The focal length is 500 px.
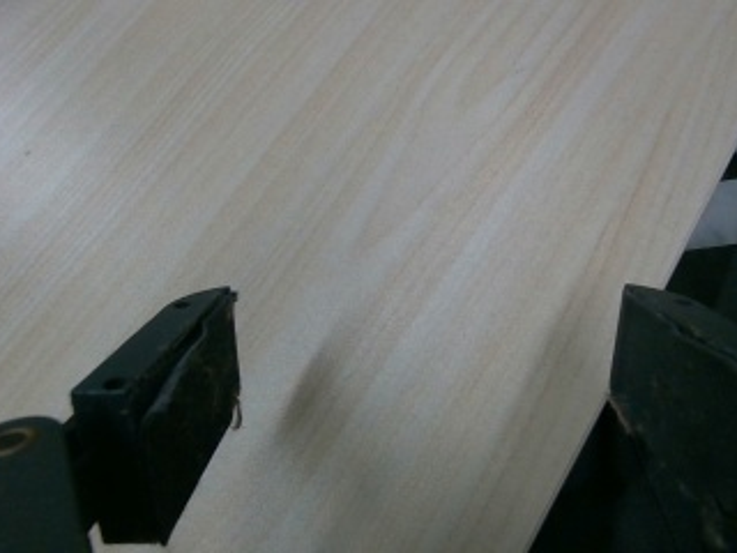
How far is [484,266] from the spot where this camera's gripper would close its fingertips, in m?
0.020

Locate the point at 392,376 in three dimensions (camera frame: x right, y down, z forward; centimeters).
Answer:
(0.6, 2.4, 11.7)

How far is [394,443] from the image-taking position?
0.368 feet

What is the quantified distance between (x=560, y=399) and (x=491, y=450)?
1.9 cm

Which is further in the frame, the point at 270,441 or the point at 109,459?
the point at 270,441

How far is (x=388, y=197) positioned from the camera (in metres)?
0.134

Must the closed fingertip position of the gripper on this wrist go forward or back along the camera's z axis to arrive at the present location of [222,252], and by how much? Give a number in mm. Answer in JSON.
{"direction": "forward", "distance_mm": 26}

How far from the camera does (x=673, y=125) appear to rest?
12.3 centimetres

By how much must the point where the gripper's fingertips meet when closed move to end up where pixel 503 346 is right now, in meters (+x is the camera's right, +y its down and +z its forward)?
(0.017, 0.009, 0.001)

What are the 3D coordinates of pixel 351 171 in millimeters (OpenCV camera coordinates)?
(-5, -29, 139)

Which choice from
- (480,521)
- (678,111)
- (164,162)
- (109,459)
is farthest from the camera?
(164,162)

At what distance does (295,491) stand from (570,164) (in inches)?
4.08

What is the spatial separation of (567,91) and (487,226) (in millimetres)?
45

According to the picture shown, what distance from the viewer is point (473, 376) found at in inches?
4.47

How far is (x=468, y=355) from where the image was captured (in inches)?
4.53

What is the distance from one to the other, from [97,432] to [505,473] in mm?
79

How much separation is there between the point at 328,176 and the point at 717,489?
4.35 inches

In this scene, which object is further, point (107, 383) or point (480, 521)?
point (480, 521)

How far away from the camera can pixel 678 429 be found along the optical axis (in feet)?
0.234

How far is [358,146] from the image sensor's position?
5.55 inches

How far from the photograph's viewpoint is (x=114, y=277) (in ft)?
0.471

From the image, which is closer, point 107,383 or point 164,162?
point 107,383

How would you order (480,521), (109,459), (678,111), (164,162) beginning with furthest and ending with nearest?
(164,162) → (678,111) → (480,521) → (109,459)

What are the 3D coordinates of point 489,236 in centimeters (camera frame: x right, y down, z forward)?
(3.0, -1.0, 12.4)

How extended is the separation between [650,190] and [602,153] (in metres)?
0.015

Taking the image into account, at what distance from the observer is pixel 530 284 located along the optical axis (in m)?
0.118

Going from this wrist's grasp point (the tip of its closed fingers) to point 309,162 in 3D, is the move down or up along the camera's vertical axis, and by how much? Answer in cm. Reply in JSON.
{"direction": "up", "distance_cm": 4.0}
